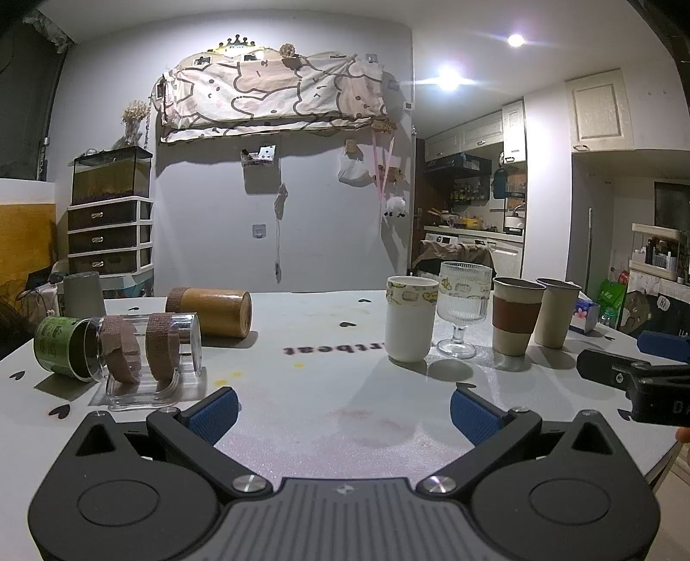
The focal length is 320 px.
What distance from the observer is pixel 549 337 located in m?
0.45

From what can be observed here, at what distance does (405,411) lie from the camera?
295 mm

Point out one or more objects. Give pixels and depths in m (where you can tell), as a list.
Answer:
- grey cup (82, 294): 0.343 m
- bamboo-coloured cup (214, 312): 0.427 m
- green cup (58, 348)

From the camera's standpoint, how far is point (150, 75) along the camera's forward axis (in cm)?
92.9

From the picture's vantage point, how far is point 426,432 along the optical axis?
0.26 metres

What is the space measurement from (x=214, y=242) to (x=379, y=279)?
73.3 cm

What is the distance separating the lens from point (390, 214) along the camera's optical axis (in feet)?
4.39

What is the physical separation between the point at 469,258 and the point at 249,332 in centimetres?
125.4

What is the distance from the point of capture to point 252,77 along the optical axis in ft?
3.40

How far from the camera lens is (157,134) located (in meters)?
1.03

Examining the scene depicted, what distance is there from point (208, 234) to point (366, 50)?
3.649ft

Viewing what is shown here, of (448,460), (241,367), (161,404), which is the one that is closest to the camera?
(448,460)

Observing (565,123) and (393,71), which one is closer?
(393,71)

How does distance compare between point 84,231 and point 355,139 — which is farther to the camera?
point 355,139

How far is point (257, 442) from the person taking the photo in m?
0.24

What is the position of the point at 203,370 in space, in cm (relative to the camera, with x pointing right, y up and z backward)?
(-16.9, -6.6, -35.8)

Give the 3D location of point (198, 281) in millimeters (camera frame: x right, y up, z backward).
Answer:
(-613, 142, -1259)

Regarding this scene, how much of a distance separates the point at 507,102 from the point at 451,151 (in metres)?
1.03
